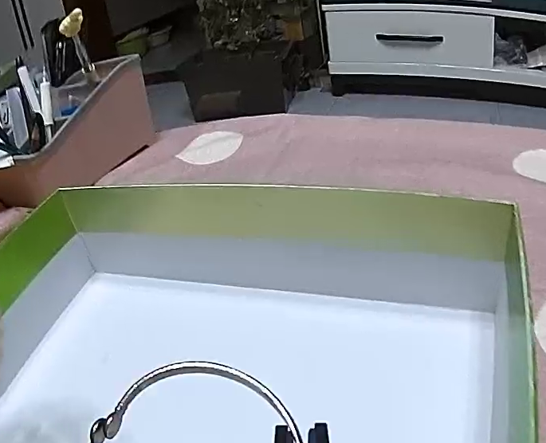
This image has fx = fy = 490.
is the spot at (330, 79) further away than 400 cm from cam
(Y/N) N.
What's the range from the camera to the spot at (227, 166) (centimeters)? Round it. Around 45 cm.
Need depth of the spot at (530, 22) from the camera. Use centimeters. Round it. Around 154 cm.
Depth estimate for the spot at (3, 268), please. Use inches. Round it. Around 10 in.
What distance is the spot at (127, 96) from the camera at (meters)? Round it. Around 0.50 m.
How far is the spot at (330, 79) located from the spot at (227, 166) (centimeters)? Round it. Around 152 cm.
